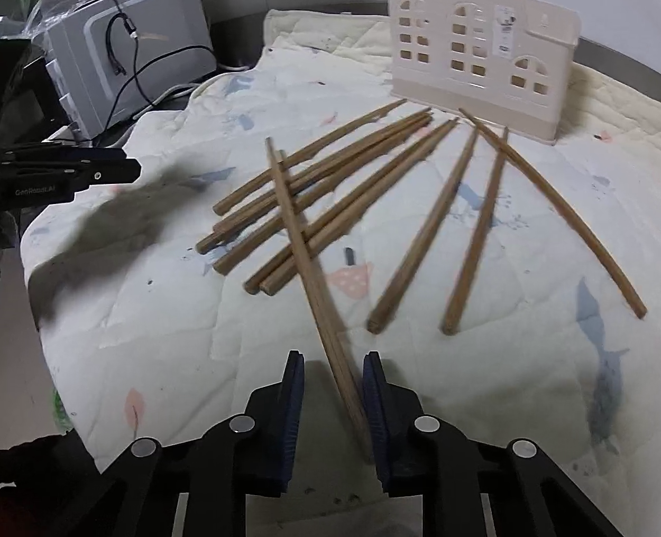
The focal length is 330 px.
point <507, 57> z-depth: 21 centimeters
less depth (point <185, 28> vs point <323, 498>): Point <323, 498>
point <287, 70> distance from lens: 43 centimeters
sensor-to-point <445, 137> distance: 25 centimeters
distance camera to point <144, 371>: 14 centimeters
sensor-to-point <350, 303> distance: 15 centimeters
